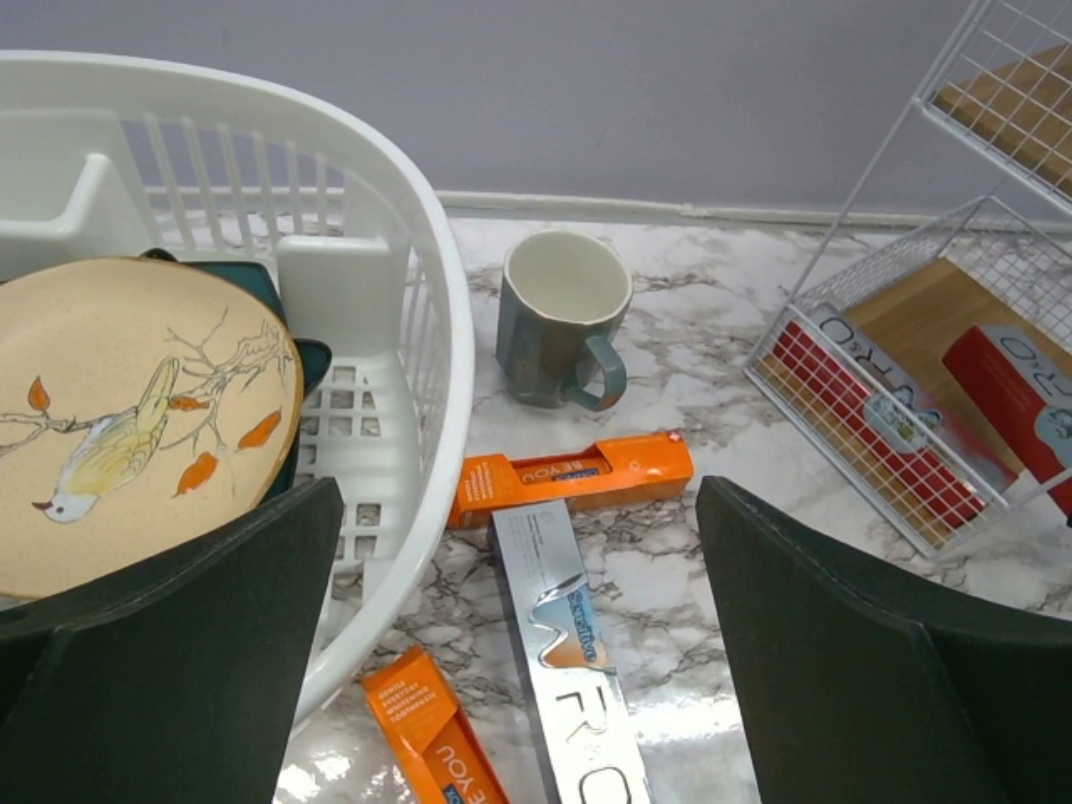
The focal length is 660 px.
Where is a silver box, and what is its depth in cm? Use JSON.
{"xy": [593, 766], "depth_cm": 32.7}
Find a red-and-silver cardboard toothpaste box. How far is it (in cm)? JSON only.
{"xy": [999, 367], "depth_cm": 47.8}
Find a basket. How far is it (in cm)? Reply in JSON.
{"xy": [131, 154], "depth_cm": 42.0}
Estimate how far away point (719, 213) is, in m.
0.662
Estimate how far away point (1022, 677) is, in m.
0.049
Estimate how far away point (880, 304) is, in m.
0.603
